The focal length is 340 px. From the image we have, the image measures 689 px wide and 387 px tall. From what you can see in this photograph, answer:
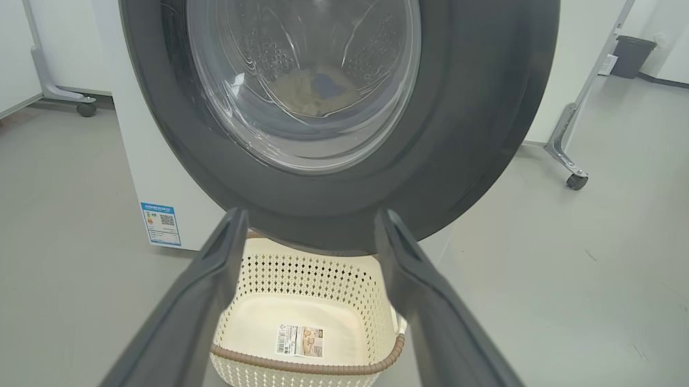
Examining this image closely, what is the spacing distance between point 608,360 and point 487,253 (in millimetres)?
291

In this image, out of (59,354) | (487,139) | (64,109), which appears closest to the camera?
(487,139)

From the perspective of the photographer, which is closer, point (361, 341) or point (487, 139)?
point (487, 139)

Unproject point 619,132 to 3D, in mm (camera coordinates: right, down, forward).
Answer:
(1365, -307, 1731)

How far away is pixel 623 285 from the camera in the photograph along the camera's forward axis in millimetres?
843

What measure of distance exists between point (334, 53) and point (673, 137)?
7.086 ft

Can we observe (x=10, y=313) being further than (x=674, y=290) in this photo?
No

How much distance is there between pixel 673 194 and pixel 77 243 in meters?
1.871

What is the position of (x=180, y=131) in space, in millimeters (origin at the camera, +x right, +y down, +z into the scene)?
(-241, -90, 458)

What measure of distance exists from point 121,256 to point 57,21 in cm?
91.7

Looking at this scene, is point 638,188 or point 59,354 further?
point 638,188

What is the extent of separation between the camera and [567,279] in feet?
2.726

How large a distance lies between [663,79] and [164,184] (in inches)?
157.02

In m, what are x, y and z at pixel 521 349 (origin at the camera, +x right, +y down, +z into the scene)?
(0.320, 0.285, 0.654)

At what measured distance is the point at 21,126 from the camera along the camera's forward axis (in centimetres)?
103.2

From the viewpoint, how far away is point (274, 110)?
51.6 centimetres

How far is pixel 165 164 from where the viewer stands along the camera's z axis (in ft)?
1.792

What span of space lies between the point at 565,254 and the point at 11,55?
174.5 cm

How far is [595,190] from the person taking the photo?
1202 mm

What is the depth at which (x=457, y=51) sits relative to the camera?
261 mm

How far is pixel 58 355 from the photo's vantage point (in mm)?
497

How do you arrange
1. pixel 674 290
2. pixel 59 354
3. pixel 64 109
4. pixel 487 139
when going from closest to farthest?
pixel 487 139 → pixel 59 354 → pixel 674 290 → pixel 64 109

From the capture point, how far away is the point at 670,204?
1.196 metres
